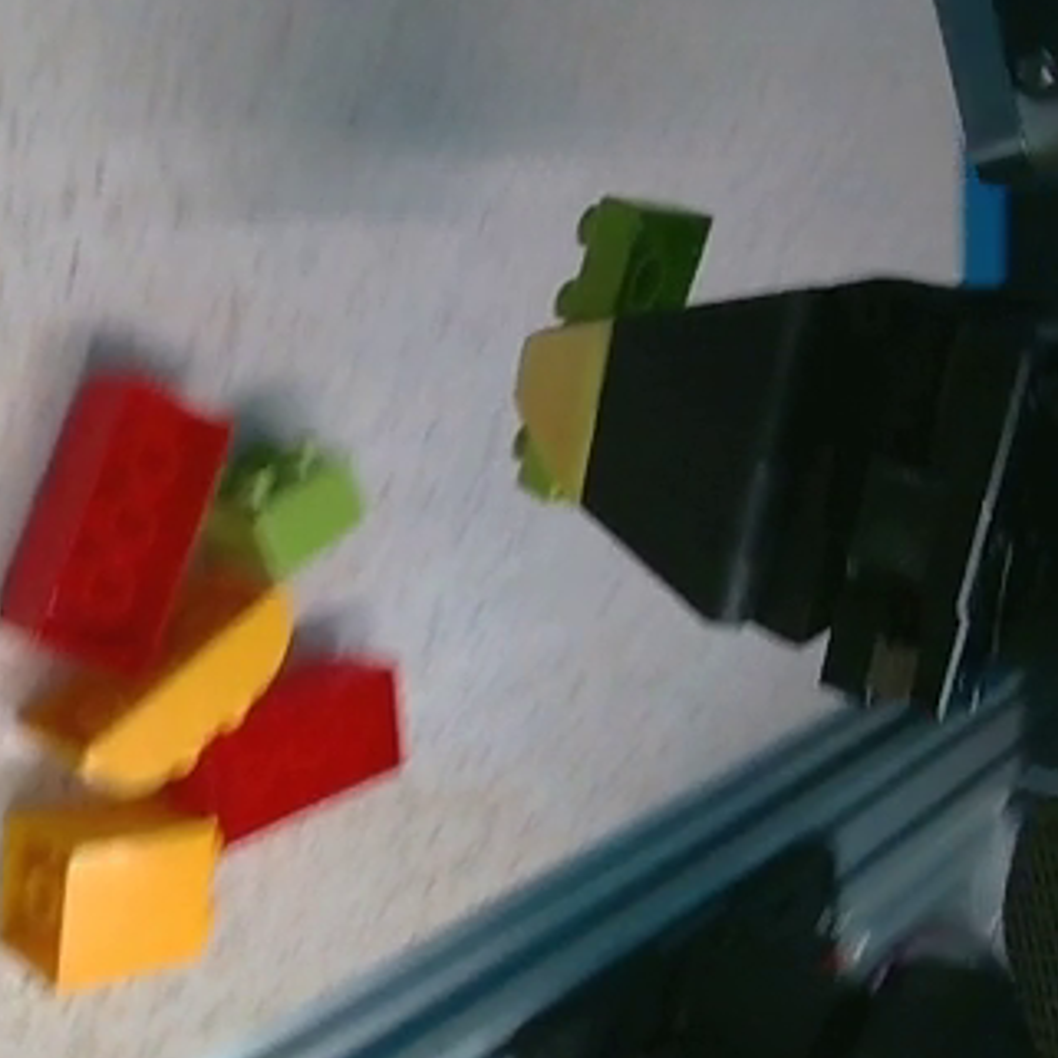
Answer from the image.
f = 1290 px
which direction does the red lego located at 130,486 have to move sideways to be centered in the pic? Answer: Right.
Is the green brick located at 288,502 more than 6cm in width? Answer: No.
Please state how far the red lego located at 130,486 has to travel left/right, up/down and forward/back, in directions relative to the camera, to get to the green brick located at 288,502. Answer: 3.5cm right; 0.5cm down; 1.9cm forward.
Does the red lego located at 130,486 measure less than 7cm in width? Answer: Yes.
